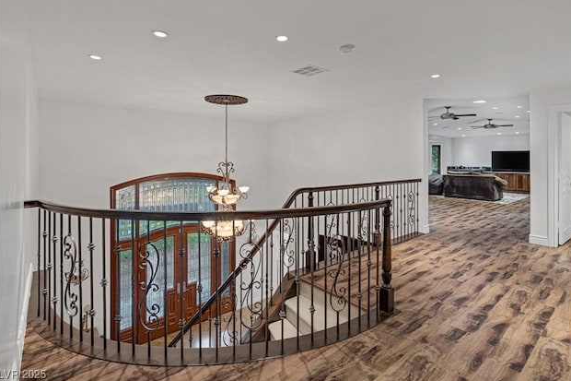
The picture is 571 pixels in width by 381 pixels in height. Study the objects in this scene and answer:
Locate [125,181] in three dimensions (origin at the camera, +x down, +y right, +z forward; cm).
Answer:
(-19, -331, 699)

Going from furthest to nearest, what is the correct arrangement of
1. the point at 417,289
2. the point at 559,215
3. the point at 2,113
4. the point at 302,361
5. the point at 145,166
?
1. the point at 145,166
2. the point at 559,215
3. the point at 417,289
4. the point at 302,361
5. the point at 2,113

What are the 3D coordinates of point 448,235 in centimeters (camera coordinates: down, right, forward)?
(83, 301, 613)

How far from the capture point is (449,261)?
181 inches

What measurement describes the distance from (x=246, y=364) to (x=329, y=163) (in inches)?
233

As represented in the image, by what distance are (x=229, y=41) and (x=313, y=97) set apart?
279 cm

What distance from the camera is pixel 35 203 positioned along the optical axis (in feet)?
10.2

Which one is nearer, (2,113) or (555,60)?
(2,113)

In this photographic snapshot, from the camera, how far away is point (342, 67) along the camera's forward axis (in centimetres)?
407

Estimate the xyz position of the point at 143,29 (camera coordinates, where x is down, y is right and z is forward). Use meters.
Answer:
(-1.43, -1.26, 2.99)

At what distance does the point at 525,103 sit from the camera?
7.37 metres

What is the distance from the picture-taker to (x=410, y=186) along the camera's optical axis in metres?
6.27

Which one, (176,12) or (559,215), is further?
(559,215)

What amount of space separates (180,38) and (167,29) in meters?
0.20

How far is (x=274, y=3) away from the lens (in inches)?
98.1

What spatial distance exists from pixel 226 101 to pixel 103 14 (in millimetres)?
3177

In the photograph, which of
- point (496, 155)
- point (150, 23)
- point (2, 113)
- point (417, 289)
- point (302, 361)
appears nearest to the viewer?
point (2, 113)

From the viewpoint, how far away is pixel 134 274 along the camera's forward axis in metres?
2.51

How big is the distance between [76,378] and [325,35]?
10.7 ft

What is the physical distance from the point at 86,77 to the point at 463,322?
5224mm

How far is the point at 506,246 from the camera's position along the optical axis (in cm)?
531

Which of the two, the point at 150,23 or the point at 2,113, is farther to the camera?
the point at 150,23

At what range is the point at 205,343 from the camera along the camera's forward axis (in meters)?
7.29
